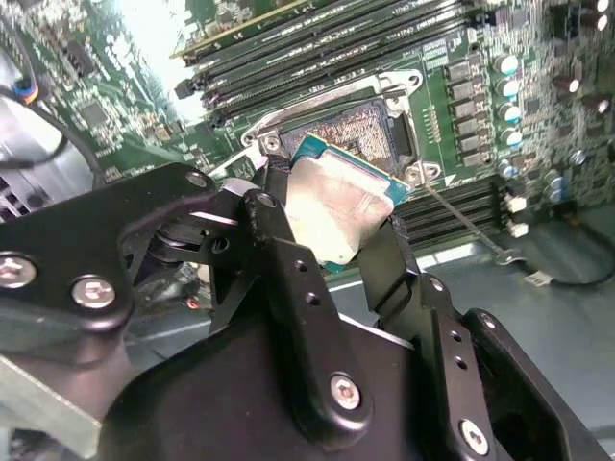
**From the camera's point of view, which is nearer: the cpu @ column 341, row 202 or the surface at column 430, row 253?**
the cpu @ column 341, row 202

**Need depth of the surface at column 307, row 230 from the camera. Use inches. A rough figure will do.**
about 6 inches

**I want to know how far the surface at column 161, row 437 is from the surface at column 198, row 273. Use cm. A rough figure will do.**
about 22 centimeters

